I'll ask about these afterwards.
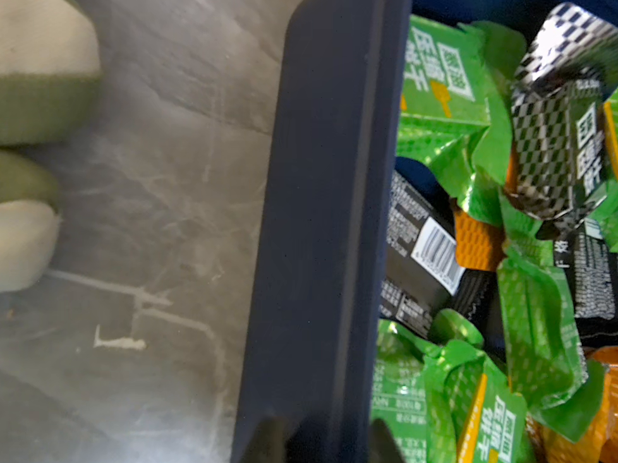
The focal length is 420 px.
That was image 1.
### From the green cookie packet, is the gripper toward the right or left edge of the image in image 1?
left

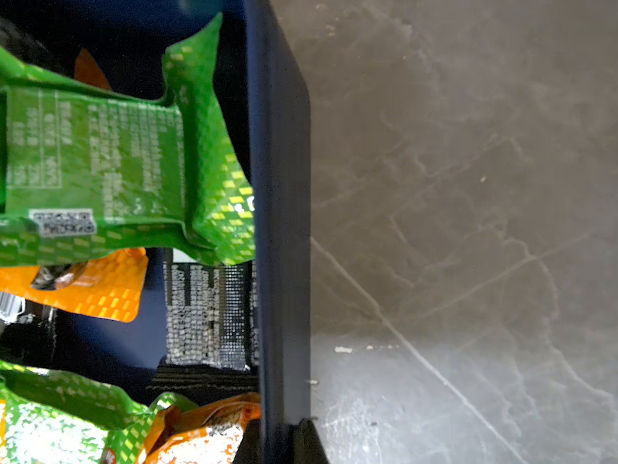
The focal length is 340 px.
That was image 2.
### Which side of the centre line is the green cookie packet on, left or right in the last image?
left

